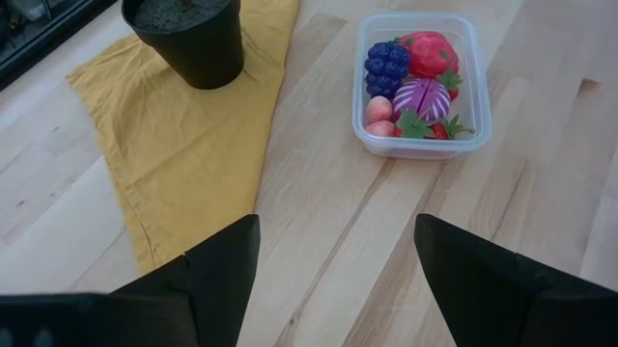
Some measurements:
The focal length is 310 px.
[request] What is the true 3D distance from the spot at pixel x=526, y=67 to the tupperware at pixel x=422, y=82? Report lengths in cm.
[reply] 15.2 cm
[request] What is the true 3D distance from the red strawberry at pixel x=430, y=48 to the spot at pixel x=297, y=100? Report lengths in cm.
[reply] 15.2 cm
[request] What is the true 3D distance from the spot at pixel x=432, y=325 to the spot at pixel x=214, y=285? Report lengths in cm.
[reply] 23.6 cm
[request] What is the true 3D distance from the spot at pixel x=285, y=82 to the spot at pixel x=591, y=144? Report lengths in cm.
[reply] 33.0 cm
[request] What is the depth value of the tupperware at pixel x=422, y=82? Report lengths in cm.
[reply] 31.0 cm
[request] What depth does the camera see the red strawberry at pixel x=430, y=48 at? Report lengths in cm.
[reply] 32.2 cm
